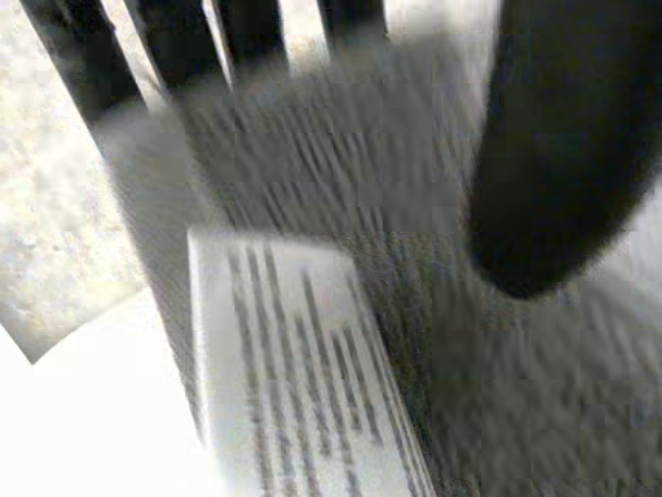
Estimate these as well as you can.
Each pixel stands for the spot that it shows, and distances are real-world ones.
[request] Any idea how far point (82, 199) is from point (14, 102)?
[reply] 9.0cm.
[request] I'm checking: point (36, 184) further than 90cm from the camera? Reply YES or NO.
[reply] NO.
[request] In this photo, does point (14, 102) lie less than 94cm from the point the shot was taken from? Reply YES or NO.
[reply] YES.
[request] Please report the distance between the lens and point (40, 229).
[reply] 48.9cm.
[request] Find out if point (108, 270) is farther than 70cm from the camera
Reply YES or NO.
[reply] NO.
